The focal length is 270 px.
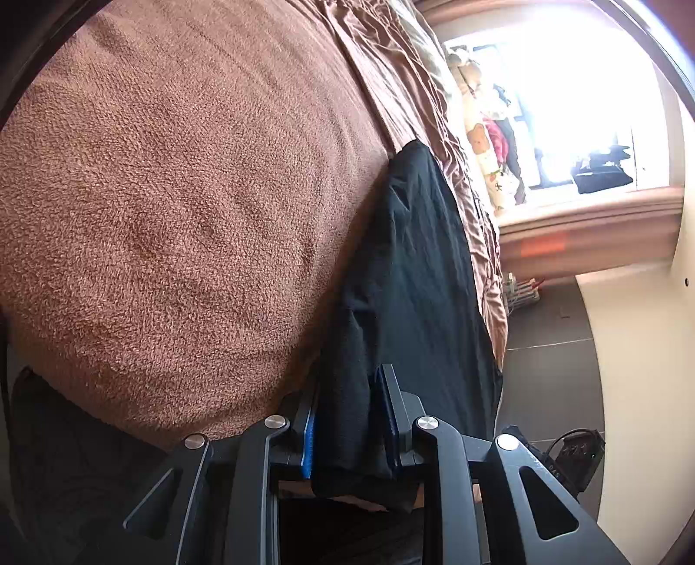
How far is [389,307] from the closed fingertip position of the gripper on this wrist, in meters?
0.046

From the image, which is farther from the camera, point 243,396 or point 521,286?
point 521,286

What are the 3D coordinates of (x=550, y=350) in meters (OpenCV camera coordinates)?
(1.398, 0.331, 1.453)

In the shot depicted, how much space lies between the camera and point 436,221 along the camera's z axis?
25.1cm

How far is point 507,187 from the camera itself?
1.462 m

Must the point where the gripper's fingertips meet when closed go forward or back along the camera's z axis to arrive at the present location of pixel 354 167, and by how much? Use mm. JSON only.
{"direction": "forward", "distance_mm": 53}

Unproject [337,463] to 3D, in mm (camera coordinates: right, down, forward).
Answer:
(-4, 58, 84)

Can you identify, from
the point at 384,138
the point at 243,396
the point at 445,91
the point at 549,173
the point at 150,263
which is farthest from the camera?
the point at 549,173

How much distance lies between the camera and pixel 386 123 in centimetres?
27.3

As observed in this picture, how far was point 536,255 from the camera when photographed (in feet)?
5.126

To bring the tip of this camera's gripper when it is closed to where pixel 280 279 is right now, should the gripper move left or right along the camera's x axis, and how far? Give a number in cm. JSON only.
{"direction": "left", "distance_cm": 2.8}

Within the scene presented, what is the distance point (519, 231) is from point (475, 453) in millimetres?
1876

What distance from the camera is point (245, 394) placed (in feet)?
0.277

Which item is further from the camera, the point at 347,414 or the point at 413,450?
the point at 347,414

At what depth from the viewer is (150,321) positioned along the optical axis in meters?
0.060

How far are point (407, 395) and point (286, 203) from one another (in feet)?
0.320

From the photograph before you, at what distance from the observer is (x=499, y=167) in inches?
55.01

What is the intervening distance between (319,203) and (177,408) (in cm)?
11.9

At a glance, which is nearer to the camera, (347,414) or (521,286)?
(347,414)

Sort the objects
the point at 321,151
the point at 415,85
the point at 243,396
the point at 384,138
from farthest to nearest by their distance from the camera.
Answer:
the point at 415,85, the point at 384,138, the point at 321,151, the point at 243,396

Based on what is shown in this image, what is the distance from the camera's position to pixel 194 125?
0.245ft

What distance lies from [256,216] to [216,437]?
0.084 meters

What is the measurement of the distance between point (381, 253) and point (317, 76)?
0.540ft

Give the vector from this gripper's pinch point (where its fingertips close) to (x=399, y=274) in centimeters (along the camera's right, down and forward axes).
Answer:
(3.4, -5.3, 4.4)

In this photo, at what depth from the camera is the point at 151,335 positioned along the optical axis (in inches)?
2.38

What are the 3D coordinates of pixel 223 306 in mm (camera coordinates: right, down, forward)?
(-42, 1, 83)

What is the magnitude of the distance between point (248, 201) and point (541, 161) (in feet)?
8.266
